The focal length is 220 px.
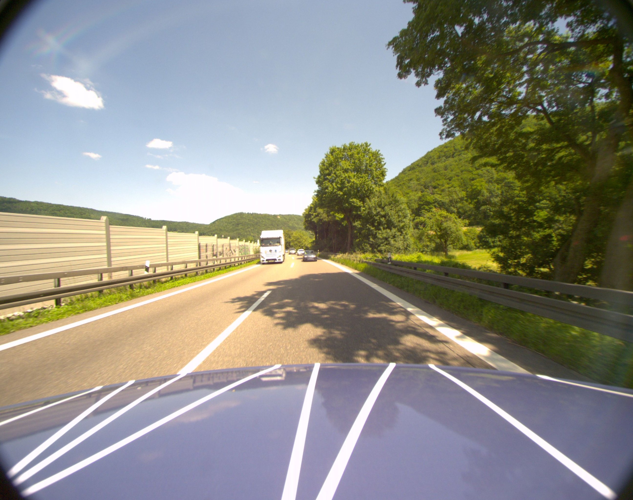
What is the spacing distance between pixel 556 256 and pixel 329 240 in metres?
46.4

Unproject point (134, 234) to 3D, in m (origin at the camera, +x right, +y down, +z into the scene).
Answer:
(-9.20, -0.92, 11.17)

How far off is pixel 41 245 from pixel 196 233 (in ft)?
33.8

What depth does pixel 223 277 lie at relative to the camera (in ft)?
48.0

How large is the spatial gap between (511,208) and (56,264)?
1573 centimetres

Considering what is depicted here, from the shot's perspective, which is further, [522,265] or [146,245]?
[146,245]

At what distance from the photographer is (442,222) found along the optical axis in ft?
134

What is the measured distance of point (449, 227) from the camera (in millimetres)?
38763

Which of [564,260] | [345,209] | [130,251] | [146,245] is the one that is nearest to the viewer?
[564,260]

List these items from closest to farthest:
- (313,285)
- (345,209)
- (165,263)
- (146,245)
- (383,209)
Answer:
(313,285)
(146,245)
(165,263)
(383,209)
(345,209)

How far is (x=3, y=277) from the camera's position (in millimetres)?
6390

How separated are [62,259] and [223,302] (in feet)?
19.7

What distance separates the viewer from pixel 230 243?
25.5 metres

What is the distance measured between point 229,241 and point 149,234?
13273 millimetres

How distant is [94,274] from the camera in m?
7.39

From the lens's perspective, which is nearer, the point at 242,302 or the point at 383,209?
the point at 242,302

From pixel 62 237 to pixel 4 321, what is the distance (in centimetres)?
295

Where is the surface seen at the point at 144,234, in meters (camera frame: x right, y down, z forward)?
(-9.21, -0.97, 11.80)

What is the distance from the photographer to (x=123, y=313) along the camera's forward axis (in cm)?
664

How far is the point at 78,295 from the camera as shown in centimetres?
672

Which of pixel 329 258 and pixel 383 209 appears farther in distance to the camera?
pixel 329 258

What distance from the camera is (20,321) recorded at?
5.70 m

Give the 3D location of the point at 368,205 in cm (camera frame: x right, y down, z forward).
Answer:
(623, -573, 2741)
